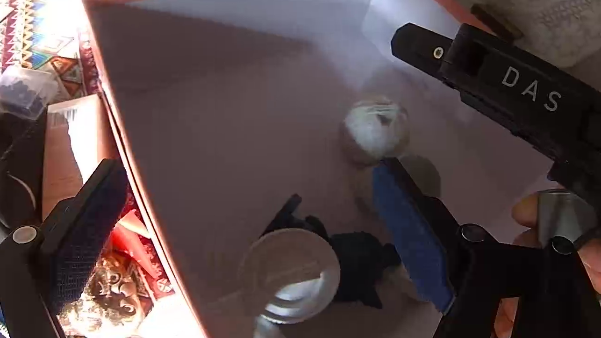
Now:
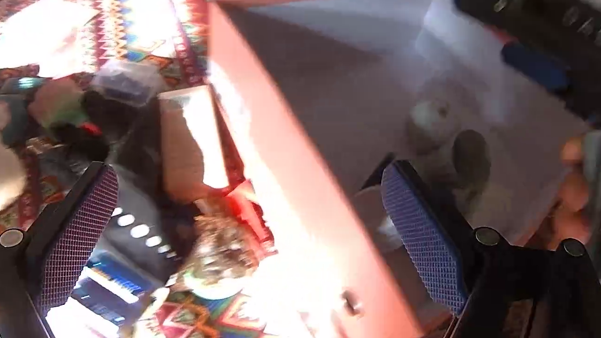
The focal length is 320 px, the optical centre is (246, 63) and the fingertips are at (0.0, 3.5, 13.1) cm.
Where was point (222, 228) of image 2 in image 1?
[100, 270]
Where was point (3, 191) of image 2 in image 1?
out of view
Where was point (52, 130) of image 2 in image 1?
out of view
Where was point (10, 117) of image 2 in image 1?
out of view
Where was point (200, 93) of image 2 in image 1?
[88, 104]
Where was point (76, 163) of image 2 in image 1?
out of view
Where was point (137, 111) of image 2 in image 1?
[27, 126]
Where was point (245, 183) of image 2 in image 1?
[130, 213]
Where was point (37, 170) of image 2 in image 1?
out of view
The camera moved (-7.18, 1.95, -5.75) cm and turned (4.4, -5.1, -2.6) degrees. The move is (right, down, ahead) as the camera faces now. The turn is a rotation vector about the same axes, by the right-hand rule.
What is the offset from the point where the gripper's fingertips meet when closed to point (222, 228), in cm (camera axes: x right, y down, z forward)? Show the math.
Same point in image 1: (100, 270)
Lens distortion: too large to triangulate
Depth by eye ≈ 22.5 cm
Right of the camera ≈ -1.9 cm
Down from the camera ≈ 12.8 cm
From the fingertips = (right, down, depth) - fingertips = (-1.9, 12.8, 22.5) - (0.0, 3.5, 13.1) = (-1.9, 9.3, 9.4) cm
Would the fingertips close on that exact spot? no
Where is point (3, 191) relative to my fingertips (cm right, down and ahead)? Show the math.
Same point in image 1: out of view, so can't triangulate
Depth by eye ≈ 19.2 cm
Right of the camera ≈ -19.9 cm
Down from the camera ≈ 10.4 cm
From the fingertips = (right, down, depth) - fingertips = (-19.9, 10.4, 19.2) - (0.0, 3.5, 13.1) = (-19.9, 6.9, 6.1) cm
Would the fingertips close on that exact spot? no
